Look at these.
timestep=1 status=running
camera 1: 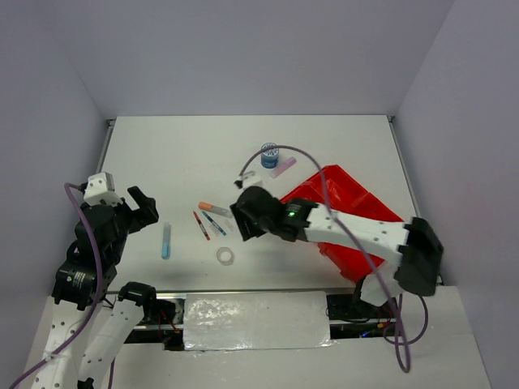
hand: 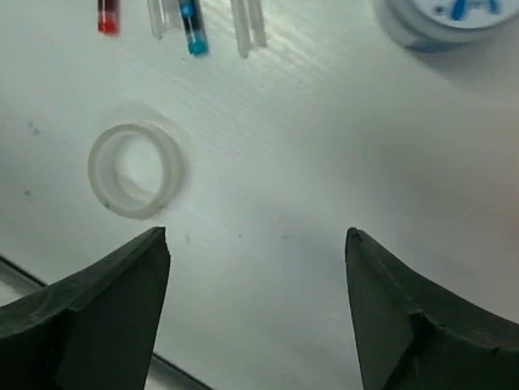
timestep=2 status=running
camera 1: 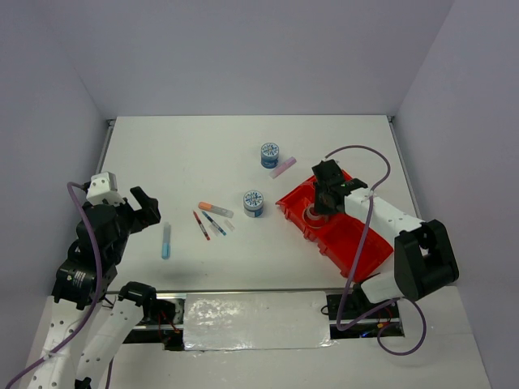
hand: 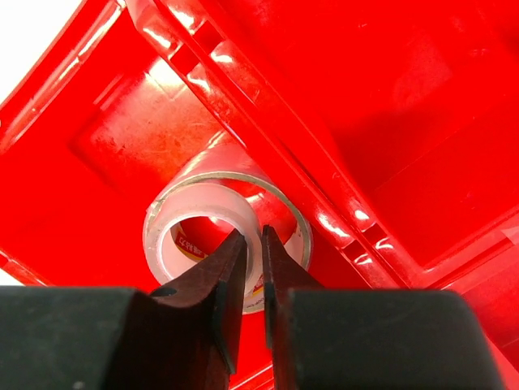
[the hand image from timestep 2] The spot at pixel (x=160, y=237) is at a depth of 14.7 centimetres.
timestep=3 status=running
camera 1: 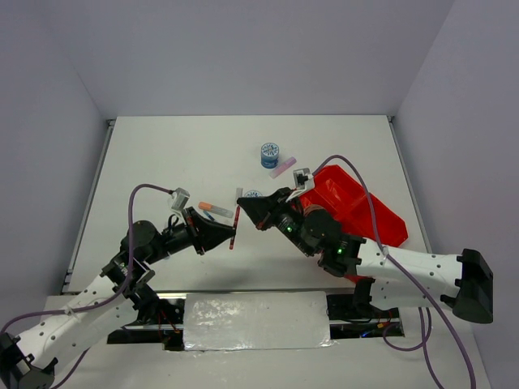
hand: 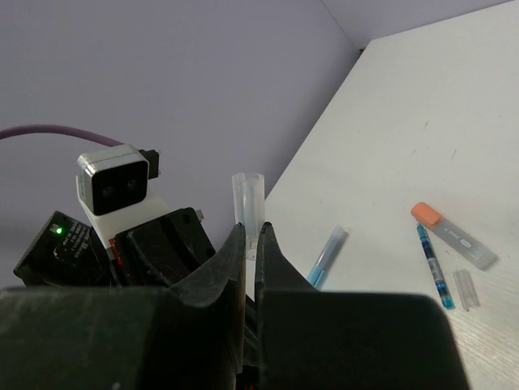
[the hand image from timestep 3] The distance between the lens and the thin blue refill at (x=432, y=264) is 38.2 centimetres.
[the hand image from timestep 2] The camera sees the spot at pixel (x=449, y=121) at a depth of 17.7 centimetres.
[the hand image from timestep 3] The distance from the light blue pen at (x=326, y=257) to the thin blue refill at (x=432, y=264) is 16.1 centimetres.
